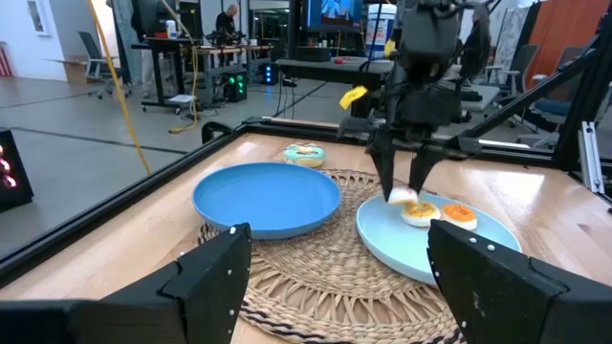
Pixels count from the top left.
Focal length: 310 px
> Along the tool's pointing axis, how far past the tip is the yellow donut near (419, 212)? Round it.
approx. 0.26 metres
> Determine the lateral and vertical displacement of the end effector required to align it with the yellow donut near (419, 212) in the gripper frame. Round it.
0.13 metres right and 0.13 metres down
